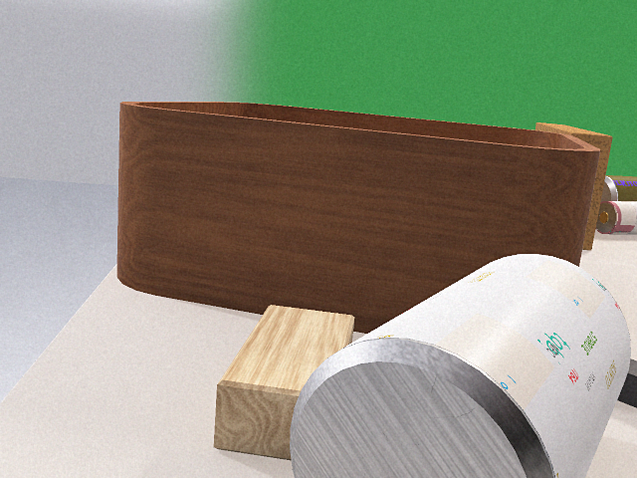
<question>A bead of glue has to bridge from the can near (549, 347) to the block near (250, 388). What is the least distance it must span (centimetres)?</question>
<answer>around 1 cm</answer>
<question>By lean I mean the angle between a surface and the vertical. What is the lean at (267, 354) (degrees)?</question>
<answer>around 90 degrees</answer>
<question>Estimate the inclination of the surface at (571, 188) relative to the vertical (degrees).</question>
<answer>around 0 degrees</answer>
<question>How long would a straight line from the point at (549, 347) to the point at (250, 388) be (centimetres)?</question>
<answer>around 9 cm</answer>
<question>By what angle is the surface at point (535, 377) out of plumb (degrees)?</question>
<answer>around 53 degrees</answer>
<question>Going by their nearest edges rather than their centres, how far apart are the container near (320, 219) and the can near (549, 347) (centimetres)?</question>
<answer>around 5 cm</answer>
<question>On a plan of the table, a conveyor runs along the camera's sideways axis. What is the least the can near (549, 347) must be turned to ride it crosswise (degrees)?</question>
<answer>around 31 degrees</answer>
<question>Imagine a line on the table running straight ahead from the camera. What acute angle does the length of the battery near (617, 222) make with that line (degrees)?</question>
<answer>around 70 degrees</answer>
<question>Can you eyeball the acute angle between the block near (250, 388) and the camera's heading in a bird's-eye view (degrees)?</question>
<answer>around 6 degrees</answer>
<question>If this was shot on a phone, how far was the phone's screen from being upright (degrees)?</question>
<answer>around 13 degrees</answer>
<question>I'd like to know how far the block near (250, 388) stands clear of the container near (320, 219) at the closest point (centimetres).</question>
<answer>around 4 cm</answer>
